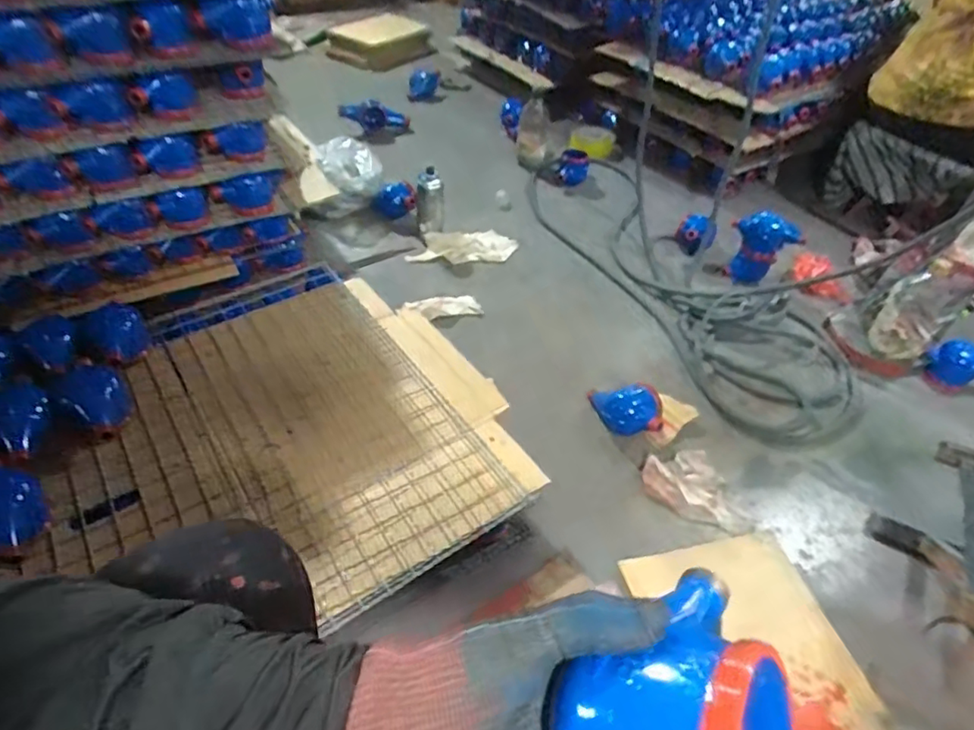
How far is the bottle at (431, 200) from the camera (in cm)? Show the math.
Endpoints: (428, 166), (431, 232)
True size ≈ 15.9 cm
Size in pixels = √((431 − 428)² + (232 − 166)²) = 66 px
Focal length ≈ 580 px
Distance from the camera = focal length × true size ÷ size in pixels = 580 × 15.9 ÷ 66 = 139.7 cm
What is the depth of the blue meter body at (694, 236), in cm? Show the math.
Endpoints: (678, 244), (709, 218)
True size ≈ 9.8 cm
Size in pixels = √((709 − 678)² + (244 − 218)²) = 40 px
Distance from the camera = focal length × true size ÷ size in pixels = 580 × 9.8 ÷ 40 = 142.1 cm
